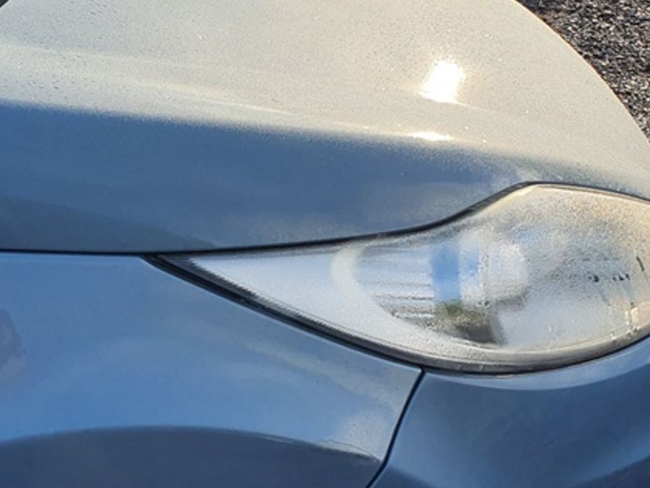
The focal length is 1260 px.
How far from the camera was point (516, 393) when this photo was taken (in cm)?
147

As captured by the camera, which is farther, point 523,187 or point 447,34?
point 447,34

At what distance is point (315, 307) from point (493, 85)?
619 millimetres

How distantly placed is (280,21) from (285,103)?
1.00 feet

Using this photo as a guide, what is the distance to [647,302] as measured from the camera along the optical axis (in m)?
1.68

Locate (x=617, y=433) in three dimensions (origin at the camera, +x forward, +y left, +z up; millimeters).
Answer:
(1580, -355, -231)

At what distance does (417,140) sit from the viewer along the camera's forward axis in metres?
1.56

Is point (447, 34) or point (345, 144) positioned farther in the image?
point (447, 34)

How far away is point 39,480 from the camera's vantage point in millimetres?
1274

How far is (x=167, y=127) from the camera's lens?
4.64 feet

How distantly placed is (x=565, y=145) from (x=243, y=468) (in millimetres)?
714

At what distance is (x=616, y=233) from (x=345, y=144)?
0.43 m

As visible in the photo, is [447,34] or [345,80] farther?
[447,34]

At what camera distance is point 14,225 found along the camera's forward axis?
1.30 metres

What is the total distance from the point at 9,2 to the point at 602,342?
878 millimetres

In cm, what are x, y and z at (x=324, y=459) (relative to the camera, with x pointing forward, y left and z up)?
(135, 0, -23)

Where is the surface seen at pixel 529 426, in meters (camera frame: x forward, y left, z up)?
(1.48, -0.23, -0.21)

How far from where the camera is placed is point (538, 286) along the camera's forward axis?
157cm

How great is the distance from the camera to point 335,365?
4.51ft

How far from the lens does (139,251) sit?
1334 mm

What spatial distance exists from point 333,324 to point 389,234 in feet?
0.49
